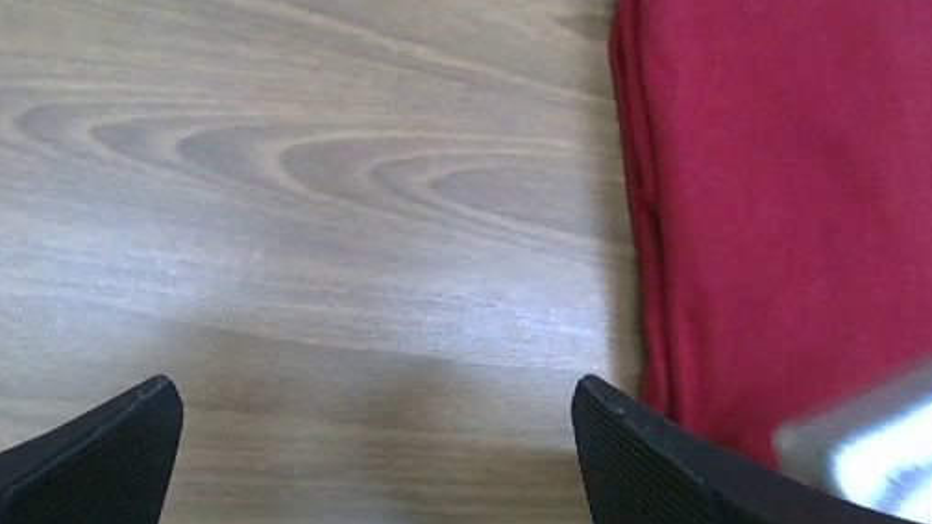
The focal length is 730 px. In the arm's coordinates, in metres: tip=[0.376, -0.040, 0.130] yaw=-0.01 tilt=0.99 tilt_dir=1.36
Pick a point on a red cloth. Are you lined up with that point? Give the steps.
Red cloth: at (807, 106)
Where the gripper would land if it went straight down: (291, 380)
Error right in the image: about 0.211 m
Error up in the image: about 0.112 m
Image right, in the arm's axes = (cos(yaw), sin(yaw)) = (cos(-0.01), sin(-0.01)) = (1.000, -0.010)
Image up, in the arm's axes = (-sin(yaw), cos(yaw)) = (0.010, 1.000)
Move = error right * image right + error up * image up = 0.211 * (1.000, -0.010) + 0.112 * (0.010, 1.000) = (0.212, 0.110) m
New position = tip + move = (0.376, -0.040) + (0.212, 0.110) = (0.588, 0.070) m
Length of the move = sqrt(0.212^2 + 0.110^2) = 0.239 m
Lined up (within 0.02 m)? 0.239 >= 0.02, so no
